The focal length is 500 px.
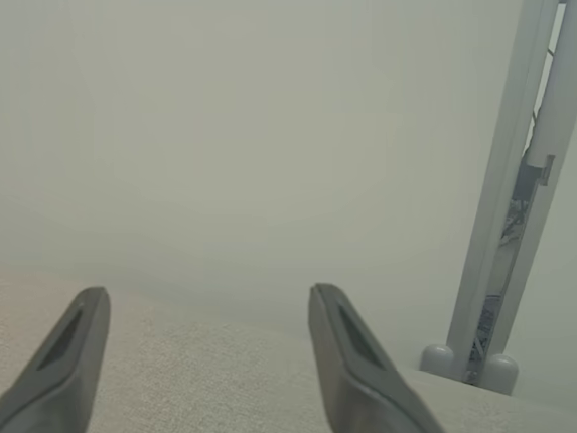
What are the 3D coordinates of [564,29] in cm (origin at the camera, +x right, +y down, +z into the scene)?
(27.7, -18.9, 57.2)

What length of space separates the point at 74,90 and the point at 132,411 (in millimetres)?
581

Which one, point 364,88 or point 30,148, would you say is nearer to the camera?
point 364,88

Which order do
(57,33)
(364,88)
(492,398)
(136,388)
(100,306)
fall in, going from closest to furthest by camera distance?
(100,306) → (136,388) → (492,398) → (364,88) → (57,33)

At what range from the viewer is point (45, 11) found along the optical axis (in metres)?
0.71

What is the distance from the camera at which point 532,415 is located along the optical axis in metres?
0.39

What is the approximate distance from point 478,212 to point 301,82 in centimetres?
26.7

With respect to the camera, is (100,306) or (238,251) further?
(238,251)

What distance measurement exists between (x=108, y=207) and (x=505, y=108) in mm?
572

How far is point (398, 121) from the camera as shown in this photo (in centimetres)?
63.5

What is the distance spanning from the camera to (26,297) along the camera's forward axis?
47.9 centimetres

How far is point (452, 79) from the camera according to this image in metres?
0.61

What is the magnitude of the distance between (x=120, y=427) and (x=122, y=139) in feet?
1.74

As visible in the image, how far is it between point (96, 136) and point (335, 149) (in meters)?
0.37

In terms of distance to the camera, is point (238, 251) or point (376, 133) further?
point (238, 251)

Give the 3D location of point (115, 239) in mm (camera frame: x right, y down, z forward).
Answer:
(-293, 37, 806)

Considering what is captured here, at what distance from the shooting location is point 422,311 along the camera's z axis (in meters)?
0.70

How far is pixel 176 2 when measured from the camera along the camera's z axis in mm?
662

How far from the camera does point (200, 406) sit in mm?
336

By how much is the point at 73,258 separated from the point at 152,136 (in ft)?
0.96

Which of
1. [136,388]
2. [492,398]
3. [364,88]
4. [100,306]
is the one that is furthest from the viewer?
[364,88]

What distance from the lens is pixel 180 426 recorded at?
1.032 feet

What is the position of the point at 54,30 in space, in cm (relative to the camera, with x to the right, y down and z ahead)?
(-35.0, -28.1, 72.0)
